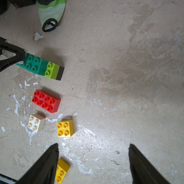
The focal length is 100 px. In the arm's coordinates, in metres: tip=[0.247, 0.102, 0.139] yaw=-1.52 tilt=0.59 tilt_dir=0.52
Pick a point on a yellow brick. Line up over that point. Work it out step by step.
Yellow brick: at (61, 170)
Where the gripper would land: (109, 120)
Gap right in the image: about -0.105 m
Gap up in the image: about -0.106 m
Image right, in the arm's axes = (cos(yaw), sin(yaw)) = (cos(-1.52), sin(-1.52)) = (0.051, -0.999)
Image up, in the arm's axes = (-sin(yaw), cos(yaw)) = (0.999, 0.051)
Move = gap right * image right + gap up * image up = -0.105 * (0.051, -0.999) + (-0.106) * (0.999, 0.051) = (-0.111, 0.099) m
New position = tip + move = (0.247, 0.102) + (-0.111, 0.099) = (0.136, 0.201) m
Distance to move = sqrt((-0.111)^2 + 0.099^2) = 0.149 m
Already lined up (within 0.02 m)? 0.149 >= 0.02, so no
